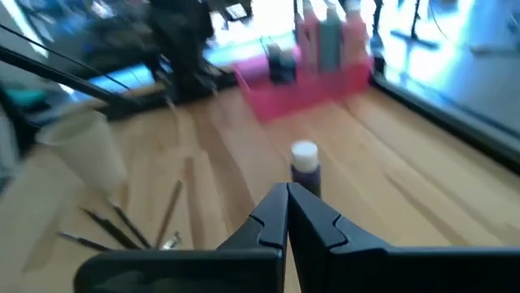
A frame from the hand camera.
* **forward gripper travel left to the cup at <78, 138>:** 9.2 in
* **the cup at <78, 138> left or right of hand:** left
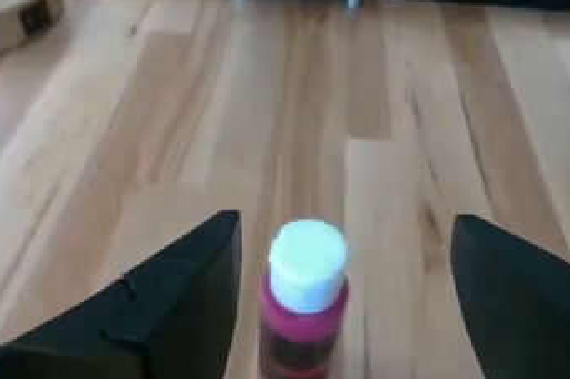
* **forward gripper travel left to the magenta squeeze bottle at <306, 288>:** 2.4 in
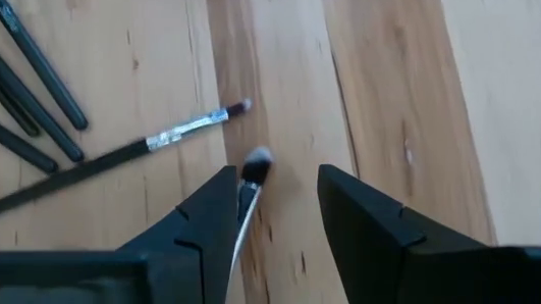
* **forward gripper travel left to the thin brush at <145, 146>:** 0.6 in
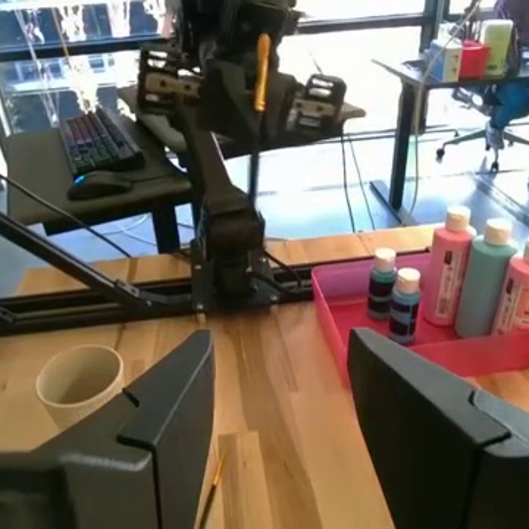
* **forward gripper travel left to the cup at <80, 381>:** 12.6 in
